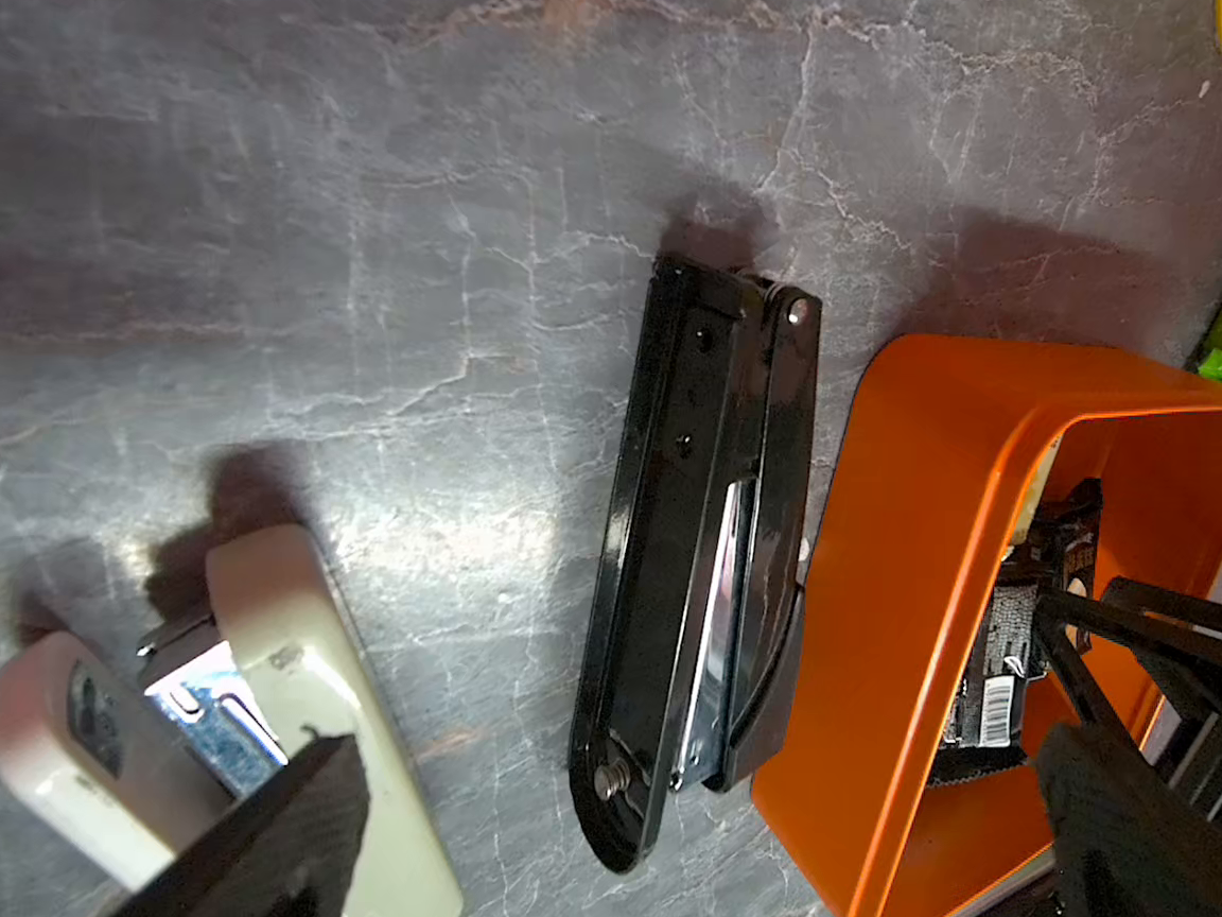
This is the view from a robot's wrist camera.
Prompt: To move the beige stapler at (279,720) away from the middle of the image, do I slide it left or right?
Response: left

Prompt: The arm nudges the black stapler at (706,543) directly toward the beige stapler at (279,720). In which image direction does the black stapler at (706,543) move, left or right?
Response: left

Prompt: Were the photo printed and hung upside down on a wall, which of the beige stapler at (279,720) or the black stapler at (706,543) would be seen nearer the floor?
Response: the black stapler

